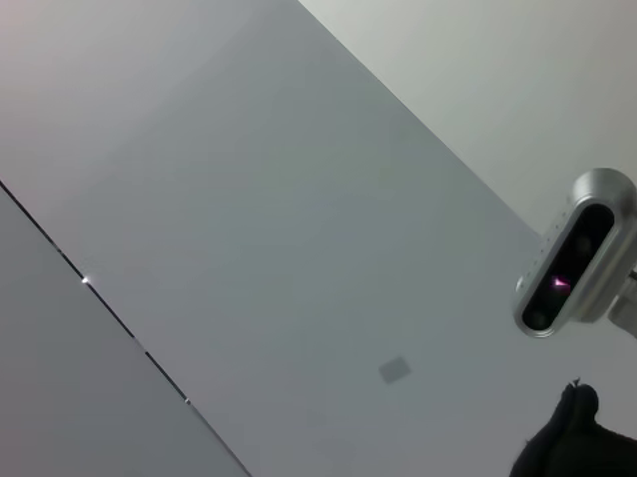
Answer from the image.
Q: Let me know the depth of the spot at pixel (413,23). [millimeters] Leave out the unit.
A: 1906
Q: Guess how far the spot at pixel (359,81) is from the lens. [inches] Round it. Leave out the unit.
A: 34
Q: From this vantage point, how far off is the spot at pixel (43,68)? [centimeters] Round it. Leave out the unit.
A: 97
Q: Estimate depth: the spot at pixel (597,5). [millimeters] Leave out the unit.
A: 1787
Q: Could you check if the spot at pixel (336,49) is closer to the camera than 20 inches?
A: no
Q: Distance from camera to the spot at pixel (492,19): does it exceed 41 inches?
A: yes
